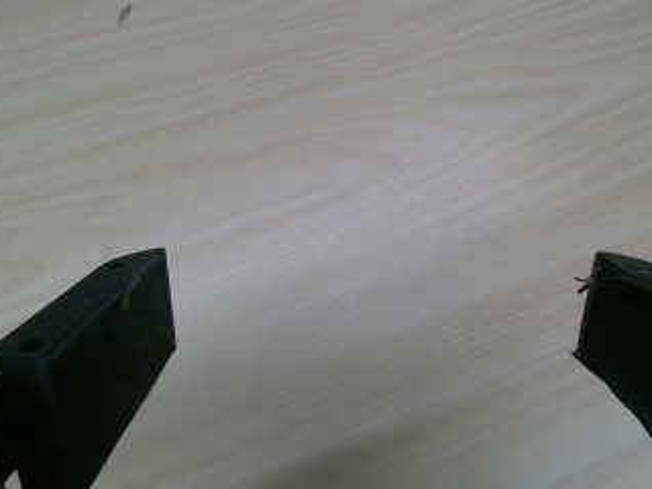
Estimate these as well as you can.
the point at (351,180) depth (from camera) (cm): 17.9
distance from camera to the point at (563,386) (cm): 13.6
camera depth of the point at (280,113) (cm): 19.9
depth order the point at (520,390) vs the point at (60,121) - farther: point at (60,121)
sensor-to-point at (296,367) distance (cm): 14.3
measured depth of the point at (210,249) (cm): 16.6
